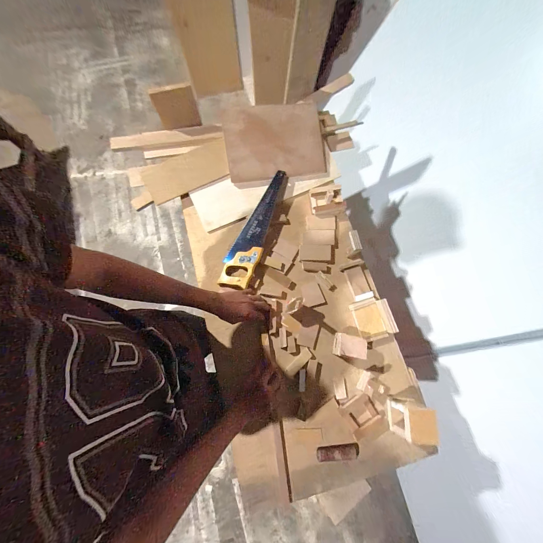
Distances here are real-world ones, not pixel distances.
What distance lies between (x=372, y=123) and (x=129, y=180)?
1.526m

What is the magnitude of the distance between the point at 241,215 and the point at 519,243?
0.986 metres

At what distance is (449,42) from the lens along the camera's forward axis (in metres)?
0.858

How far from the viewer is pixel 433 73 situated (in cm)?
91.0

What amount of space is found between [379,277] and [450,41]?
0.938 meters

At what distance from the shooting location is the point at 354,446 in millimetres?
588

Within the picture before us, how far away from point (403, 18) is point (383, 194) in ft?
2.093

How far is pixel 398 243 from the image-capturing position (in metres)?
1.099

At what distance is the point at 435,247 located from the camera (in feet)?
3.282

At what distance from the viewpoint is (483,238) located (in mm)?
891

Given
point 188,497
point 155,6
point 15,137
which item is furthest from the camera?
point 15,137

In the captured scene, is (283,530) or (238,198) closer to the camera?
(238,198)

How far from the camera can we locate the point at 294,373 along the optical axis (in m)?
0.636

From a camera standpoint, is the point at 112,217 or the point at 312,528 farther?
the point at 112,217

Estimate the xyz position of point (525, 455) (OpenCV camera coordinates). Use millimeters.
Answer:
(1230, 893, 1126)

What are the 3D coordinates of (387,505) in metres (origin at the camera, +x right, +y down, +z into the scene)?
(0.555, 1.122, 1.111)

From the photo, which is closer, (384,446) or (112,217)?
(384,446)

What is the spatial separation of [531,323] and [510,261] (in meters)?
0.221

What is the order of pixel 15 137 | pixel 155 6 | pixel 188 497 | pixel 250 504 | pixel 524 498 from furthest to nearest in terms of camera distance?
pixel 15 137
pixel 155 6
pixel 524 498
pixel 250 504
pixel 188 497

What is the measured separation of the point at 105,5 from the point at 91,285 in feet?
6.381

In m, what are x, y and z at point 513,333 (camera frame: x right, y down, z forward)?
(0.855, 0.220, 0.819)

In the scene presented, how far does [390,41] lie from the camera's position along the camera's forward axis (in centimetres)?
94.2

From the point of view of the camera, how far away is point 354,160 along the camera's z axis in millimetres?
1162
